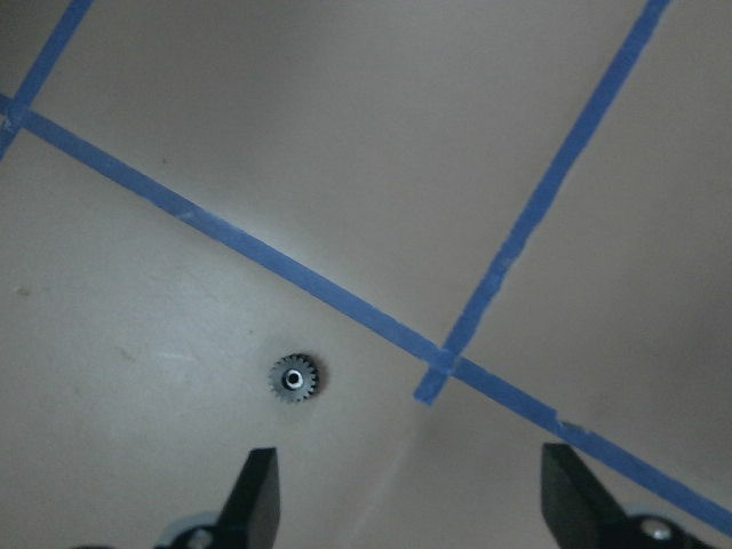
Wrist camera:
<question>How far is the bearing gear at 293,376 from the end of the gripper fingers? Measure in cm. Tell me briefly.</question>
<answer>The fingertips are 9.6 centimeters from the bearing gear at 293,376.</answer>
